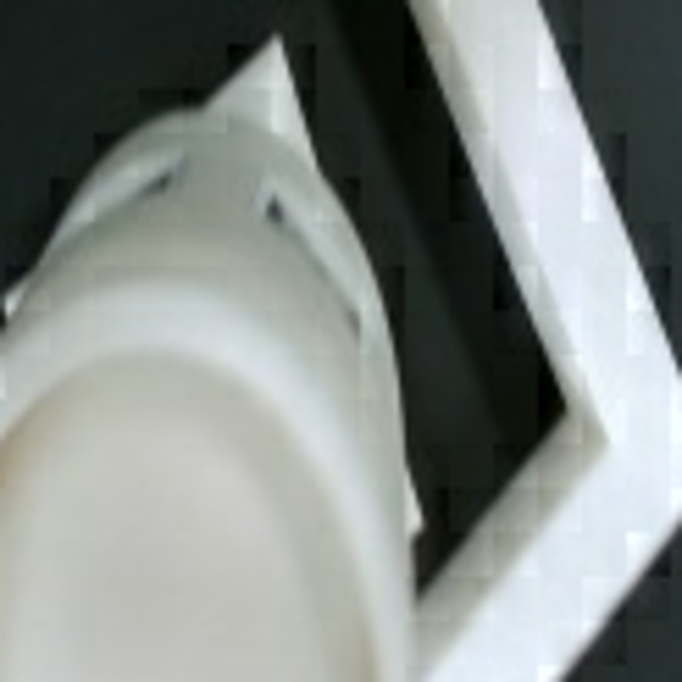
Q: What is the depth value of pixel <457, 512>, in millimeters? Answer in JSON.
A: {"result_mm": 256}
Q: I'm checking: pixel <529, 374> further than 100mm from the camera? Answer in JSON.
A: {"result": true}
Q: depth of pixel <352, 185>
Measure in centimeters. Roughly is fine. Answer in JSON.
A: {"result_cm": 25}
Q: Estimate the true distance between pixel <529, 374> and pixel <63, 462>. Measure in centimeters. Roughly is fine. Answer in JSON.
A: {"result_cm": 17}
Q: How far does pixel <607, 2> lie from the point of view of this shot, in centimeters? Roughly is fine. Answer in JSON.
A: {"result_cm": 25}
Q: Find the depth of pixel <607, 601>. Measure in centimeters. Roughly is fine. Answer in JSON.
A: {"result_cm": 23}
